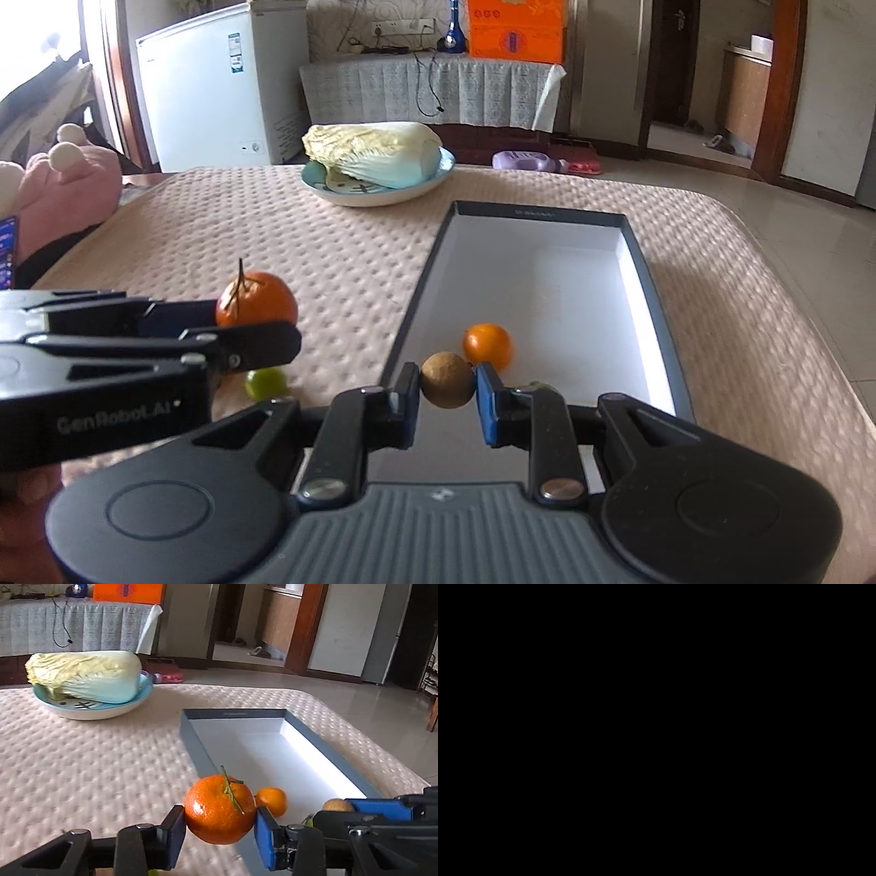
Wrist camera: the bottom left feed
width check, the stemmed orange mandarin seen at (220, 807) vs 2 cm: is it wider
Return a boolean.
True

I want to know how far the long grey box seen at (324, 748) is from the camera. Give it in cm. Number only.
38.5

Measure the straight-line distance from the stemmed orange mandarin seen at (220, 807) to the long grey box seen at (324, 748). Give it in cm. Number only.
28.5

